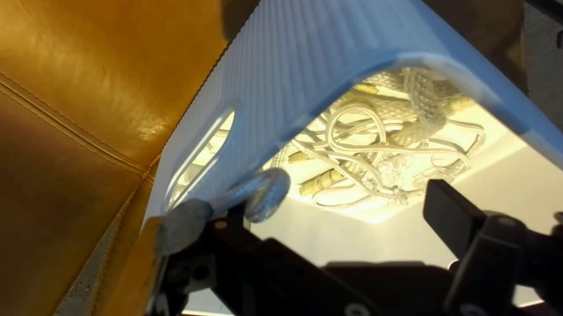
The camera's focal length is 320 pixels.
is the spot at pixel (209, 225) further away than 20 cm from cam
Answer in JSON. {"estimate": false}
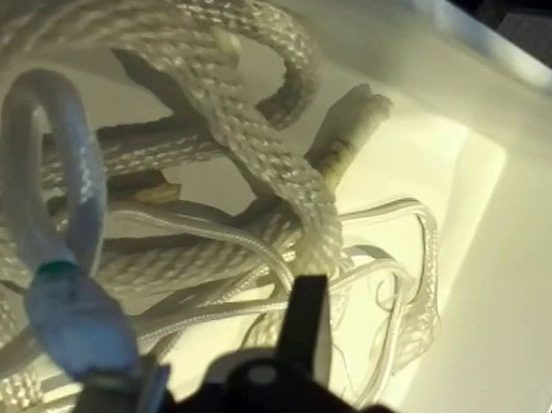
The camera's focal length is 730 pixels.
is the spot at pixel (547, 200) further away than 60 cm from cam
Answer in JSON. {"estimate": false}
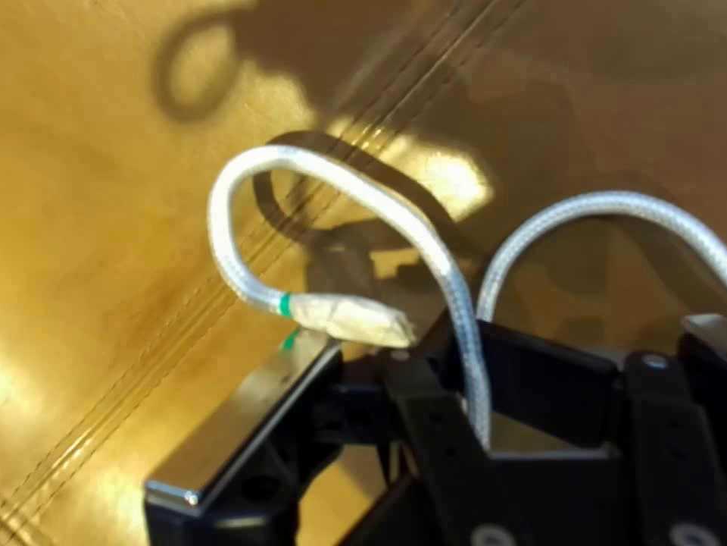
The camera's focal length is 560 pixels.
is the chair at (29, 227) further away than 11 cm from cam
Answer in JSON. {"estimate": true}
